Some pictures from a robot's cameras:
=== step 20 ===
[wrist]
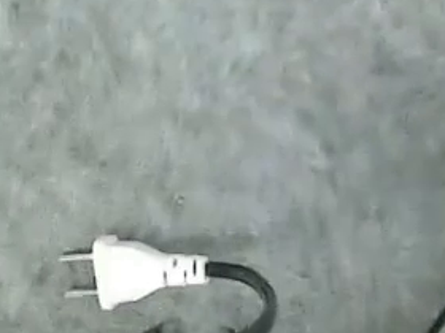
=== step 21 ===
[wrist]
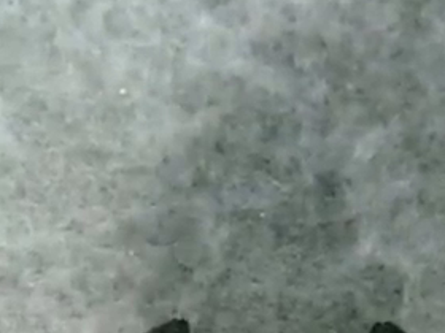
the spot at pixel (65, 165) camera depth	12.0 centimeters.
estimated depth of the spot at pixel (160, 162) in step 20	25.6 centimeters.
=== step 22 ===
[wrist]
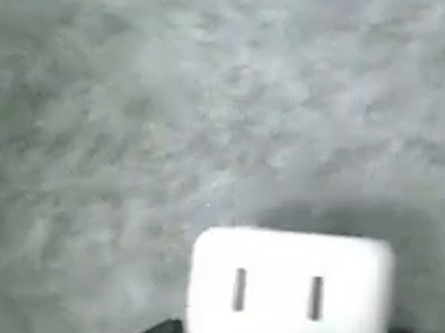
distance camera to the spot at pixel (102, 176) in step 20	25.4 centimeters.
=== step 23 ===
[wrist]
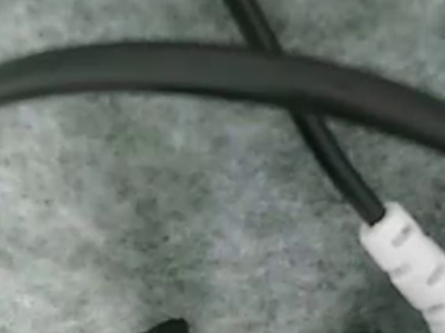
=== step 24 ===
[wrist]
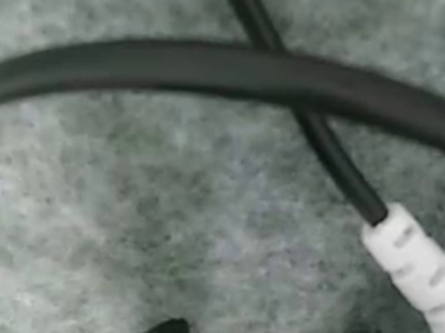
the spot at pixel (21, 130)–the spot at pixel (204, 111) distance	2.7 centimeters.
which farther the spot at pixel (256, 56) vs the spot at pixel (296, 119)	The spot at pixel (296, 119).
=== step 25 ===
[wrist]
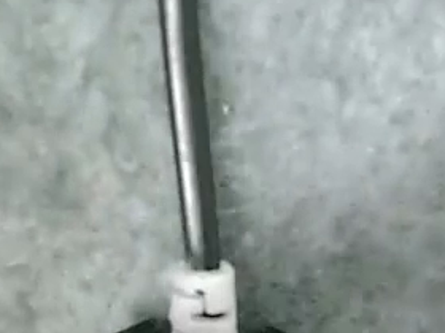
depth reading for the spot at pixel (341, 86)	11.2 centimeters.
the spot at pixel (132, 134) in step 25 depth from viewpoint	11.6 centimeters.
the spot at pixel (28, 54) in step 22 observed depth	16.2 centimeters.
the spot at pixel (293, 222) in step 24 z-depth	11.3 centimeters.
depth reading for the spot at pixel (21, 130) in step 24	10.8 centimeters.
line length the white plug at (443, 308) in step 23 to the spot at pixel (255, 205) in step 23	3.2 centimeters.
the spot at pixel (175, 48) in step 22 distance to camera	15.2 centimeters.
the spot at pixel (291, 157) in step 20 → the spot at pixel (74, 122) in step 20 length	7.8 centimeters.
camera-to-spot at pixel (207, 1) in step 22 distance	15.0 centimeters.
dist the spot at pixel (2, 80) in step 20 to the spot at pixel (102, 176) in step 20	4.6 centimeters.
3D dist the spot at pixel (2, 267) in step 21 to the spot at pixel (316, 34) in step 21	6.5 centimeters.
